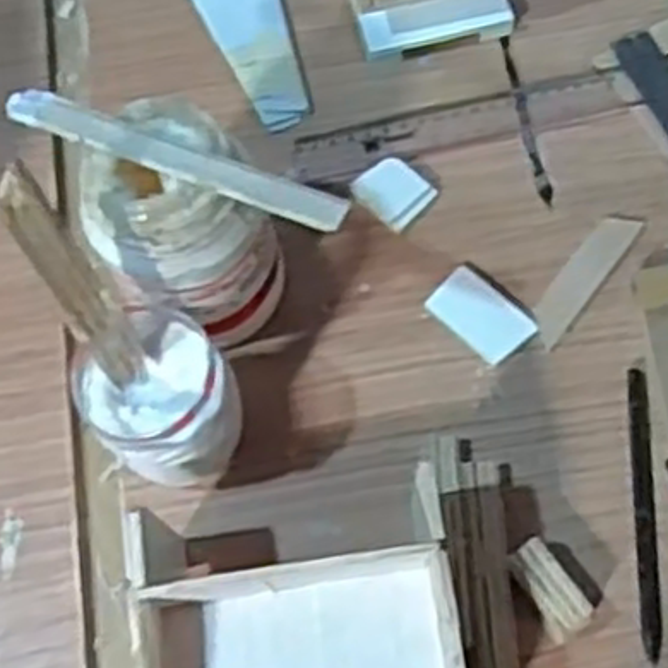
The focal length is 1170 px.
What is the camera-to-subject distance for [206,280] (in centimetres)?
52.4

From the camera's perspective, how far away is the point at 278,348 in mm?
601

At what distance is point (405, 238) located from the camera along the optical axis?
24.36 inches

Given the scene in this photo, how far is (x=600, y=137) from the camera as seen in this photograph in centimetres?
62.3

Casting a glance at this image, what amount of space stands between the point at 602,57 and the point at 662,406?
0.671 ft

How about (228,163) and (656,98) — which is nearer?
(228,163)

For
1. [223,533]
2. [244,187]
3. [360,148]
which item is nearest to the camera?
[244,187]

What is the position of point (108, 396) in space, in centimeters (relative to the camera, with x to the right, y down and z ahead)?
(-9.7, 2.6, 52.6)

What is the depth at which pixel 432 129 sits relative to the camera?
2.100 feet

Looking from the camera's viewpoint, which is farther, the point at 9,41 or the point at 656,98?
the point at 9,41

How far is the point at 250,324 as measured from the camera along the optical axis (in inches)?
23.80

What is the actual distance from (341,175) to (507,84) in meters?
0.11

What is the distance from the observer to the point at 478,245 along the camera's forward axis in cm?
61.3

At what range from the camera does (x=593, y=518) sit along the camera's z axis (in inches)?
21.95

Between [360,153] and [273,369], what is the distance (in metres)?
0.13

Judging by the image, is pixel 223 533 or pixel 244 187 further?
pixel 223 533

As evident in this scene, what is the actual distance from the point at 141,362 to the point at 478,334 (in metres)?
0.17

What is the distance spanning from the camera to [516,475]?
0.57 metres

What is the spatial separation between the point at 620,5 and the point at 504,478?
0.934 feet

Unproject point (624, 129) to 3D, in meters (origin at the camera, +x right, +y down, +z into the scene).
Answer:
(0.159, -0.112, 0.621)

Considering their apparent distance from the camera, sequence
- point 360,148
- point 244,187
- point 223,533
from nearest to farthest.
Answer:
point 244,187, point 223,533, point 360,148

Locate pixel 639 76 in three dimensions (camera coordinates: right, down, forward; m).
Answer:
(0.170, -0.143, 0.628)

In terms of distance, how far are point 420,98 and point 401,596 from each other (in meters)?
0.28
